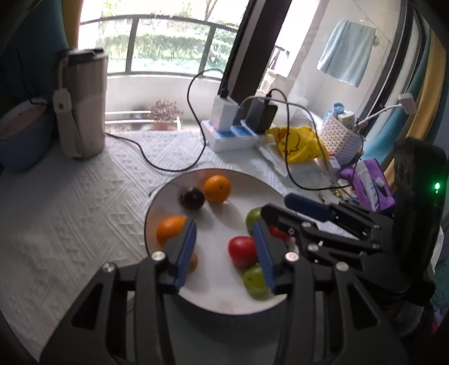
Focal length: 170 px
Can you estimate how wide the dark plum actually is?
roughly 1.0 in

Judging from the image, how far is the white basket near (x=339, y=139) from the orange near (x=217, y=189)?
roughly 12.9 in

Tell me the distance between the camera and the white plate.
roughly 9.0 in

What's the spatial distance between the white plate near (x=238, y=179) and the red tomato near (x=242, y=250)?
roughly 4.1 in

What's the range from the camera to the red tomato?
roughly 5.8 in

